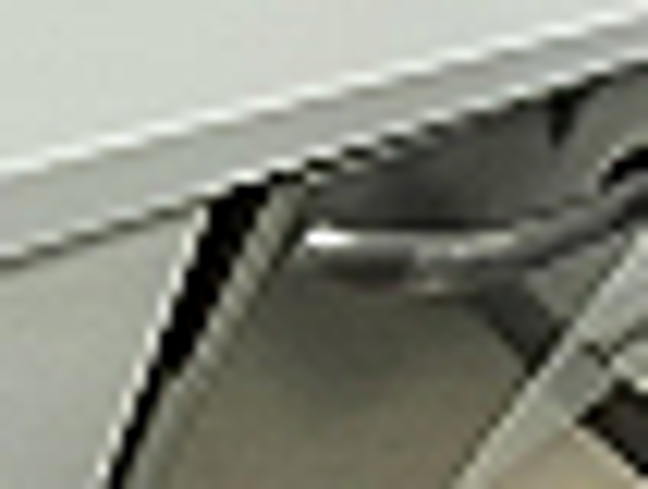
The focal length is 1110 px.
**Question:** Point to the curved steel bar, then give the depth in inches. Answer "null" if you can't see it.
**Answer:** <482, 238>, 22 inches

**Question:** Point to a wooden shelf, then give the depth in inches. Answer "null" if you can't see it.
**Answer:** null

